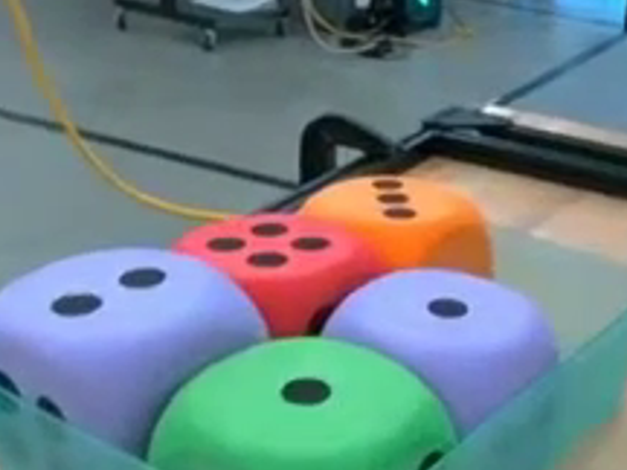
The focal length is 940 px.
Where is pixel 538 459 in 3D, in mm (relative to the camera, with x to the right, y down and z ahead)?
(94, 95, 384)

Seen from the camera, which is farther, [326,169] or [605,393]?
[326,169]

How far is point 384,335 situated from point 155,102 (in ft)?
11.335

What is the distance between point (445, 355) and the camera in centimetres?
34.9

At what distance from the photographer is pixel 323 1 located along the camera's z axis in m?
4.886

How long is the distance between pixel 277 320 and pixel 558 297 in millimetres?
161

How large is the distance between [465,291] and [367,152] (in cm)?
36.9

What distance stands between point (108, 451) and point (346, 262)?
0.460ft

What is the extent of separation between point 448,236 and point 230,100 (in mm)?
3405

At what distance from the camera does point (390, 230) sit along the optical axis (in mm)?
448

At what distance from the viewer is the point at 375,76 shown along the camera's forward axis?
13.649 feet

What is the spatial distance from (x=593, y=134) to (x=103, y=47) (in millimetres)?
3822

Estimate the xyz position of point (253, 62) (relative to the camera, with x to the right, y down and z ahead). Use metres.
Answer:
(-0.219, -0.723, 4.312)

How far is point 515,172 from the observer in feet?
2.517

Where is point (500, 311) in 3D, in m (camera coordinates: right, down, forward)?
(0.075, 0.030, 0.377)

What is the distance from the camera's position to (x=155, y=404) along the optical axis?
33.5 cm

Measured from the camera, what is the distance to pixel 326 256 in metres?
0.419

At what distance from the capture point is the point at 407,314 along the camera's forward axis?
369 mm

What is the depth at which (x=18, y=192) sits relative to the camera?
296.1 centimetres
